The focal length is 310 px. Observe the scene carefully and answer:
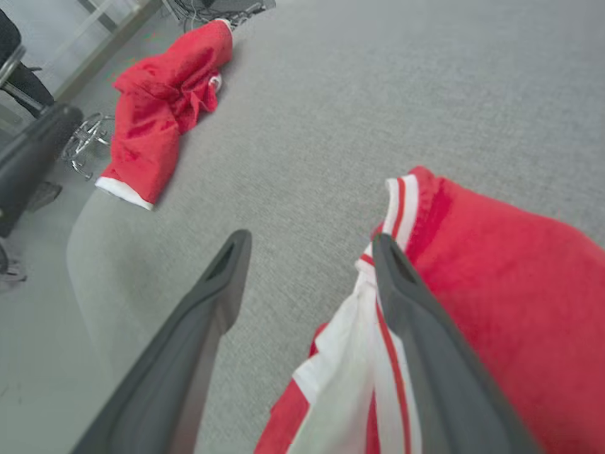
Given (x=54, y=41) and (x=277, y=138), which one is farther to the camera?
(x=54, y=41)

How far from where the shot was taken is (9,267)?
0.176m

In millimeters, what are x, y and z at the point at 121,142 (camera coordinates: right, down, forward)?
(-191, -90, 330)

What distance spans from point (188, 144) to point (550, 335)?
34.9 cm

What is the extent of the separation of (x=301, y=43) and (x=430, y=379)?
0.374 m

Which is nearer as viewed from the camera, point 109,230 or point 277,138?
point 277,138

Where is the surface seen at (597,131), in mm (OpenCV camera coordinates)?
(153, -50, 148)

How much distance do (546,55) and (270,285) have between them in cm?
23.4

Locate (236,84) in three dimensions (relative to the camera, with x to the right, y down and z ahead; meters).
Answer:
(-0.078, -0.171, 0.367)

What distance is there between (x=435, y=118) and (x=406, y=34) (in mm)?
119

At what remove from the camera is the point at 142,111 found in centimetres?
33.4

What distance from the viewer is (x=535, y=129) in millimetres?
164

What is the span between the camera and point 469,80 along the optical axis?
0.203m

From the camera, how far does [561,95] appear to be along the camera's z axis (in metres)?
0.167

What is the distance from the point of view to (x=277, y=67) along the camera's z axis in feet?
1.113

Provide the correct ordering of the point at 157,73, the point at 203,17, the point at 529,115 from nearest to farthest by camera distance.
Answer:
the point at 529,115 < the point at 157,73 < the point at 203,17

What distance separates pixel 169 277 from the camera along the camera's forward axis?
26.1 cm

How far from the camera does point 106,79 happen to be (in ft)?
6.970

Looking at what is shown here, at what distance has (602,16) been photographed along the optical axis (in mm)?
186

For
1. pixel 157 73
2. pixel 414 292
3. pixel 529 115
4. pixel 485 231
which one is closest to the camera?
pixel 414 292

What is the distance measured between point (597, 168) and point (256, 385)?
0.212 m
